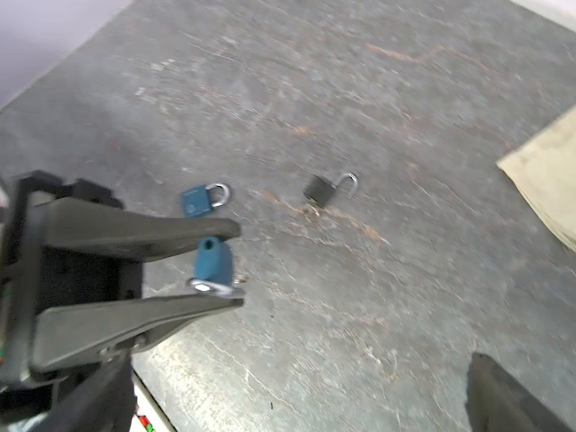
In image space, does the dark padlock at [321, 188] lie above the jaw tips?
Yes.
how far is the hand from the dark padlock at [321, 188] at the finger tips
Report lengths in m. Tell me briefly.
Roughly 0.368 m.
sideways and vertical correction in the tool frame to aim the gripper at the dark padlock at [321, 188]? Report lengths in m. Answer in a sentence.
You'd move 0.034 m to the right and 0.137 m down.
